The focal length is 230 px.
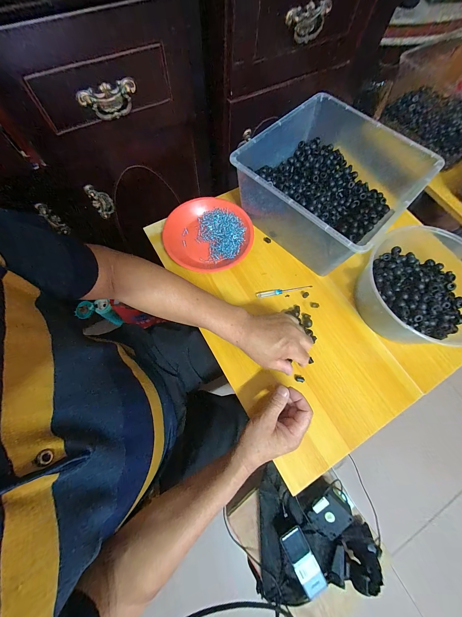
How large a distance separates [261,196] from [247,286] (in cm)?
18.5

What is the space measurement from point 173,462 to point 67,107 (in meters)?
0.627

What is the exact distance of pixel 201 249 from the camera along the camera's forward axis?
0.529 meters

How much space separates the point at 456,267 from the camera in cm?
47.8

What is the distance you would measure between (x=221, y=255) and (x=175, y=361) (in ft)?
0.834

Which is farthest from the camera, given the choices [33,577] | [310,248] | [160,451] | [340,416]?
[310,248]

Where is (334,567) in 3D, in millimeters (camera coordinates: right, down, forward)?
(248, 622, 554)

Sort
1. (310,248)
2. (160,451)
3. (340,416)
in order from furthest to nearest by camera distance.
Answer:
(310,248) > (340,416) > (160,451)

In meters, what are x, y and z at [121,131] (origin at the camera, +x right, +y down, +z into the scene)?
(-0.202, -0.326, 0.427)

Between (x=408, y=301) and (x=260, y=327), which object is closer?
(x=260, y=327)

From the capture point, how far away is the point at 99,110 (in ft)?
1.234

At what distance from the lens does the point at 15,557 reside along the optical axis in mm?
159

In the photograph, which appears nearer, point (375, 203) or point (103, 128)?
point (103, 128)

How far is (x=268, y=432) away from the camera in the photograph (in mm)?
337

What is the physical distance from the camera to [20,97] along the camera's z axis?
329 mm

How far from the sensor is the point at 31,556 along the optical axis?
0.168 metres

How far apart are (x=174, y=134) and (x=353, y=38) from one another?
40.8 centimetres

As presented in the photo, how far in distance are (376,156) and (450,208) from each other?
0.776 feet

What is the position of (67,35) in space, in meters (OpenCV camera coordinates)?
(-0.216, -0.360, 0.305)

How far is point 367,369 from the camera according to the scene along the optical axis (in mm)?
453

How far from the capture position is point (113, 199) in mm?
534

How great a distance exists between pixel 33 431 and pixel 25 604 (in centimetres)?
11.1

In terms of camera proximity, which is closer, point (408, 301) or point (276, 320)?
point (276, 320)
